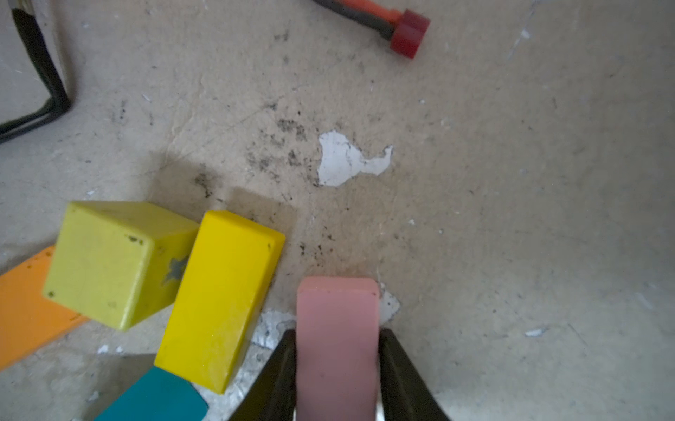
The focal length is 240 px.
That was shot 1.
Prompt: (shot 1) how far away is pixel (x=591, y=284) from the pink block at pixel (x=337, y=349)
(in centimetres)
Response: About 10.4 cm

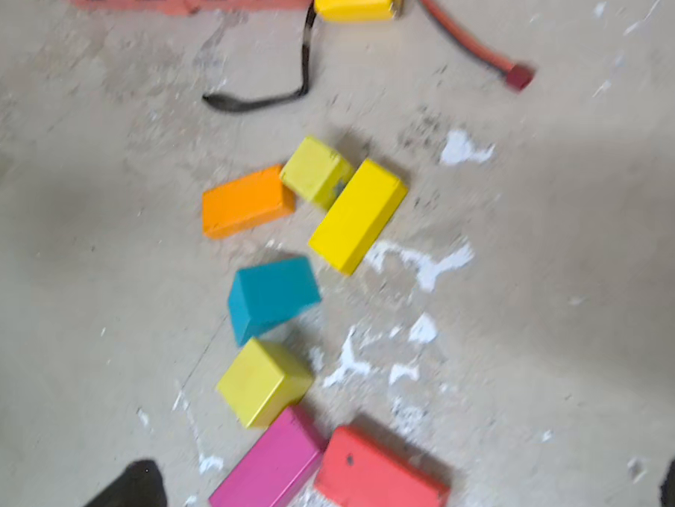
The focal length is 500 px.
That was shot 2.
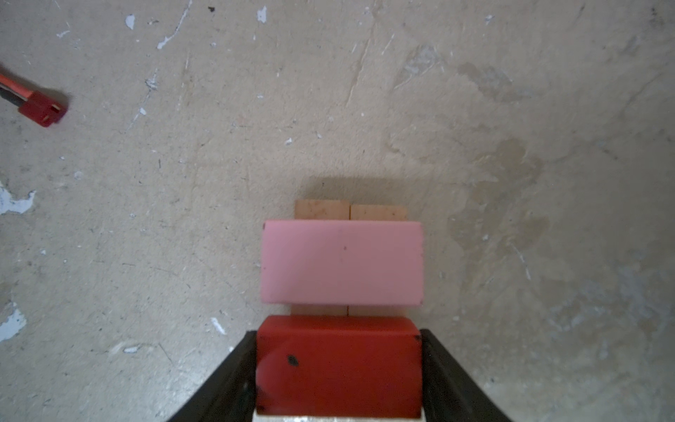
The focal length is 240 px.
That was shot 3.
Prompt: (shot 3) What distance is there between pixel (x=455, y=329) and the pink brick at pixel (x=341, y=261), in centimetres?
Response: About 7.1 cm

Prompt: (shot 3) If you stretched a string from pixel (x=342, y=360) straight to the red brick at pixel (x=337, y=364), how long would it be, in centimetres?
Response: About 0.2 cm

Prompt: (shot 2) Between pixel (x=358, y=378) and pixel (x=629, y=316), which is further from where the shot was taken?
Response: Pixel (x=358, y=378)

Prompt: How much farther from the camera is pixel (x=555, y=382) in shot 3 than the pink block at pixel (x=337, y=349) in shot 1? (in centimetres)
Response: 2.9 cm

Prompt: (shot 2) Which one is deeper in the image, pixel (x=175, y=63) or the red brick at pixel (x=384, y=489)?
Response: Pixel (x=175, y=63)

